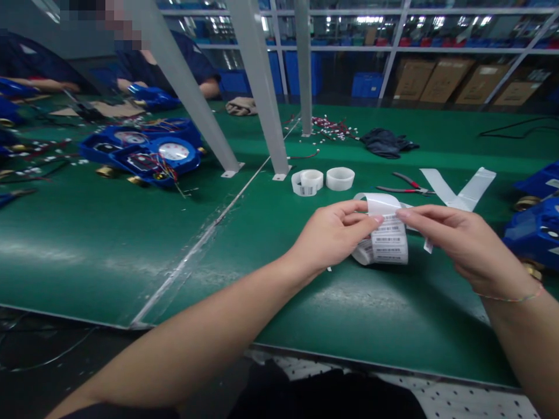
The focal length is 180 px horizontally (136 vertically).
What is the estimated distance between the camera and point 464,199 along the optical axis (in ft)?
1.087

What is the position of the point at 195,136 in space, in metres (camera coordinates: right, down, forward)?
(-0.220, -0.267, 0.571)

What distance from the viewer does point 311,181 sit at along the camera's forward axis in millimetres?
404

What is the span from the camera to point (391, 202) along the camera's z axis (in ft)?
0.678

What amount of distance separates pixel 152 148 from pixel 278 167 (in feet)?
0.914

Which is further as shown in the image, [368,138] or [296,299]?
[368,138]

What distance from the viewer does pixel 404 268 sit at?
0.249 m

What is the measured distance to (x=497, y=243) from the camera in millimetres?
138

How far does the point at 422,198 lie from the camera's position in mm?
355

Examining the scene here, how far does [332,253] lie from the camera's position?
17.5 cm

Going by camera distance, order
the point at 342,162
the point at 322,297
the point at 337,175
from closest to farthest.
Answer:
the point at 322,297 < the point at 337,175 < the point at 342,162

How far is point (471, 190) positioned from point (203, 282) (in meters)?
0.615

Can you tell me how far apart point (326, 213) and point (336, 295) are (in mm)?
166

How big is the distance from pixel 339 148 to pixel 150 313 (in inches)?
25.45

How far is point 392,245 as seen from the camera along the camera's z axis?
205 millimetres

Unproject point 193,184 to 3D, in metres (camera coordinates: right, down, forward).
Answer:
(-0.206, -0.082, 0.518)

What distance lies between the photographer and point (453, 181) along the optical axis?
38.1cm

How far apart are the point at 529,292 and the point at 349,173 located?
36.0 cm

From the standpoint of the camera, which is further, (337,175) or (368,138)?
(368,138)

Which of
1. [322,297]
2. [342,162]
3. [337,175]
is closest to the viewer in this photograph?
[322,297]

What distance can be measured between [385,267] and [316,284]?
0.116 meters

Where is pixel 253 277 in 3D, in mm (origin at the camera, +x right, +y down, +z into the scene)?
(-25, 96, 200)

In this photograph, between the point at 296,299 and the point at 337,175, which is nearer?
the point at 296,299
